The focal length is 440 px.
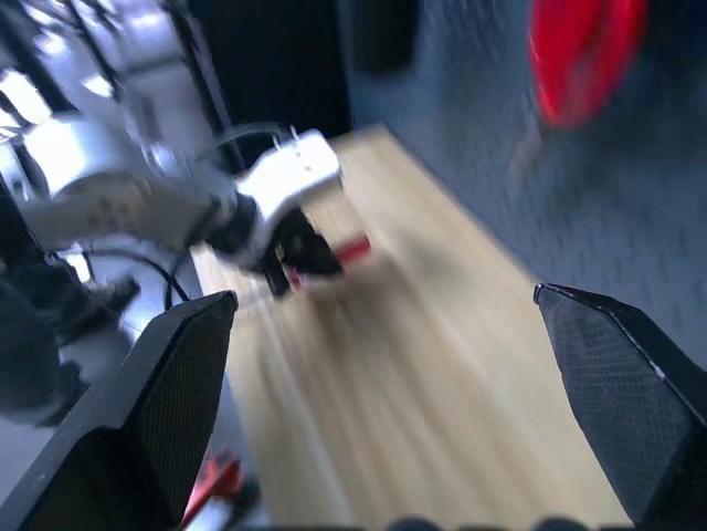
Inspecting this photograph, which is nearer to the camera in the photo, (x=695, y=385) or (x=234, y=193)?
(x=695, y=385)

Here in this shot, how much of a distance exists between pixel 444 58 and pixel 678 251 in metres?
0.27

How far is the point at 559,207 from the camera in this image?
1.096ft

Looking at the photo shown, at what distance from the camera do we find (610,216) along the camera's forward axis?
11.44 inches

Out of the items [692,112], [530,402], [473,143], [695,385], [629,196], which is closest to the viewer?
[695,385]

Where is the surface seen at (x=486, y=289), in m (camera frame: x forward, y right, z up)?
(0.409, 0.131, -0.023)

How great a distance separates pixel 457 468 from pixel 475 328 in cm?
12.1

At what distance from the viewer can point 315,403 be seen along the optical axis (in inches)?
13.84

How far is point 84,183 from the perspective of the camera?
0.769ft

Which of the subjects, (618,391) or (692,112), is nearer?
(618,391)

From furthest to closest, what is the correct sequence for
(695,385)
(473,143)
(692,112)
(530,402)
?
(473,143) > (530,402) > (692,112) > (695,385)

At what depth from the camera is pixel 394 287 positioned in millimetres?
424

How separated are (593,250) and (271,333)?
0.27 meters

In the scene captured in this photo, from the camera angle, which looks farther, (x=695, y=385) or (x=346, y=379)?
(x=346, y=379)

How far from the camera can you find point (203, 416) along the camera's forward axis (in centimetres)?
8.2

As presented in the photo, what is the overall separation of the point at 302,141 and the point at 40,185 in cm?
18.2

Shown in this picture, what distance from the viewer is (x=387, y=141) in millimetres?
608

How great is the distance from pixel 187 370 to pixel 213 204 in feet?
0.79

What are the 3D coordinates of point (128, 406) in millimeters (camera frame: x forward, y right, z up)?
(62, -31, -20)

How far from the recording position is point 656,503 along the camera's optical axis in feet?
0.22

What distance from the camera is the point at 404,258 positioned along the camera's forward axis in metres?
0.45

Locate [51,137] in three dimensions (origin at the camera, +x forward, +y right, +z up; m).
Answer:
(0.235, -0.162, 0.069)

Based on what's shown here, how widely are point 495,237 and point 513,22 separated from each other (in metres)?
0.20
